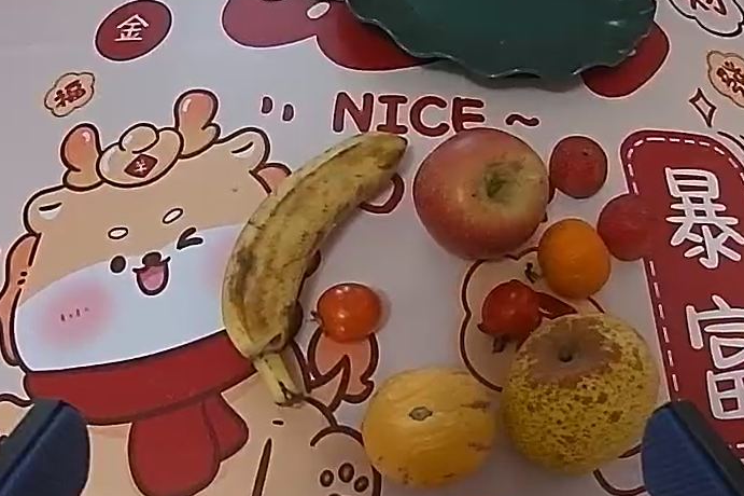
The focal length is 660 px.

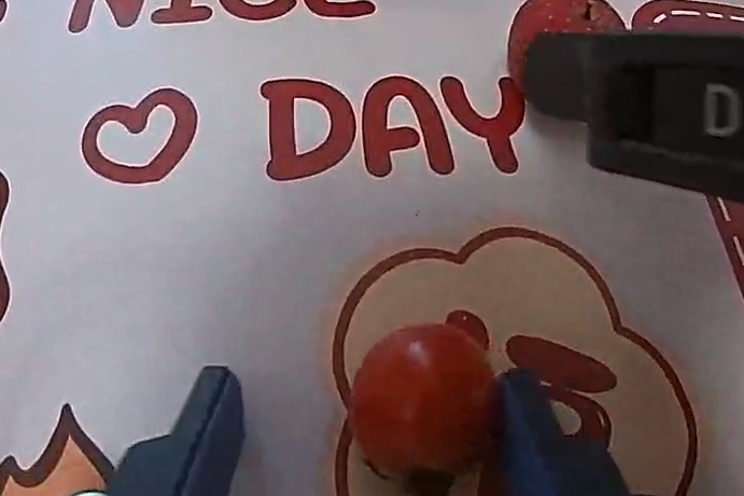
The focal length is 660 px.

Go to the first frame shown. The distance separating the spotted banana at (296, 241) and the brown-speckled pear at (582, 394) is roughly 14.3cm.
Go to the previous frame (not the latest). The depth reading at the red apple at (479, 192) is 29.4cm.
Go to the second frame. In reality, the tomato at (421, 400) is 2.5cm wide.
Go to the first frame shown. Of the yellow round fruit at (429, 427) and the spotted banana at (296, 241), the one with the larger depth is the spotted banana.
